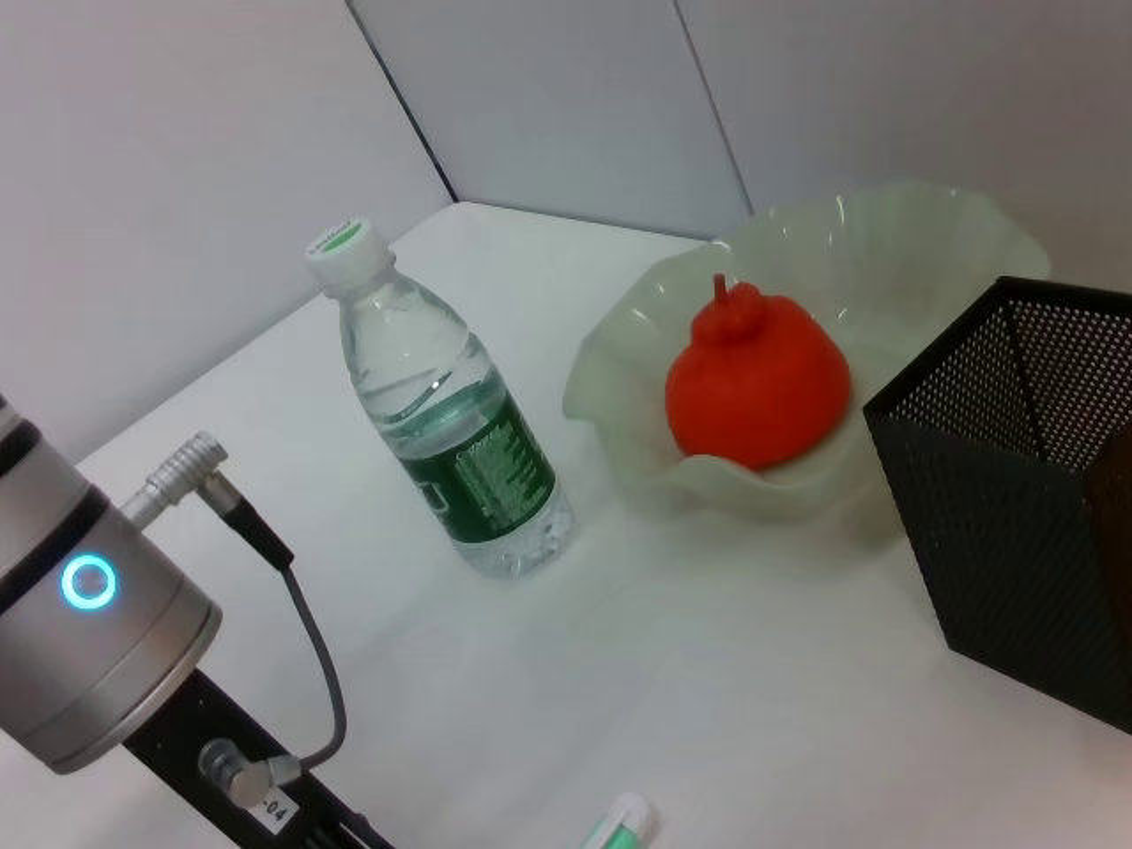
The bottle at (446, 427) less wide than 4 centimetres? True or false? false
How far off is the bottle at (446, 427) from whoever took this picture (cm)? 45.5 centimetres
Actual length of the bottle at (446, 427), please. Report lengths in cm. 17.8 centimetres
